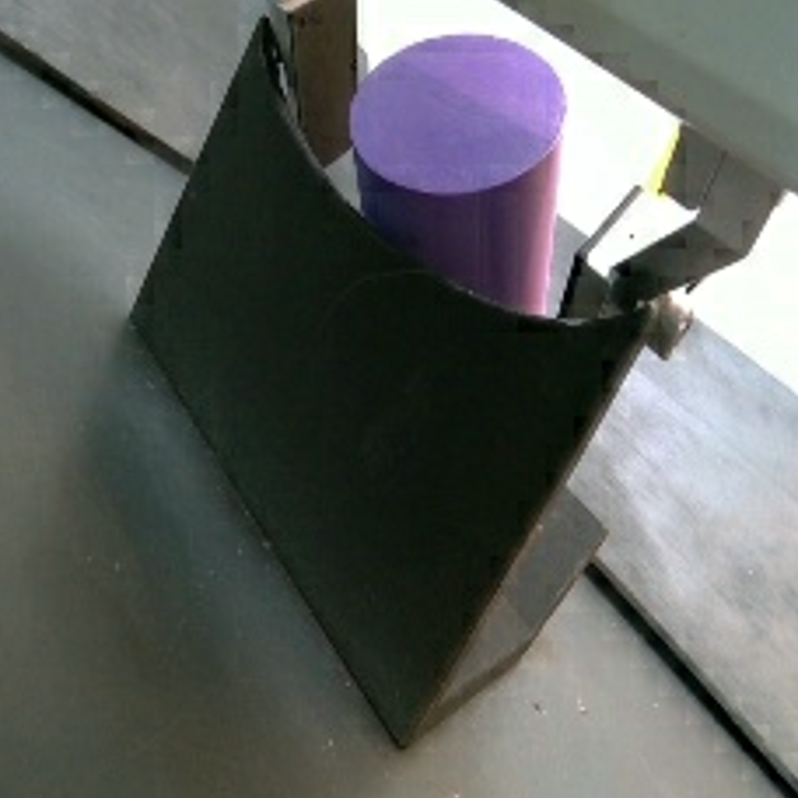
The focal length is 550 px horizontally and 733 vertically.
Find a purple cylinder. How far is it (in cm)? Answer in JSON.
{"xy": [456, 141], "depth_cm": 11.8}
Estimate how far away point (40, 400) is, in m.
0.11
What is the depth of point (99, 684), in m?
0.07
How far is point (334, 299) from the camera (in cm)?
12.4
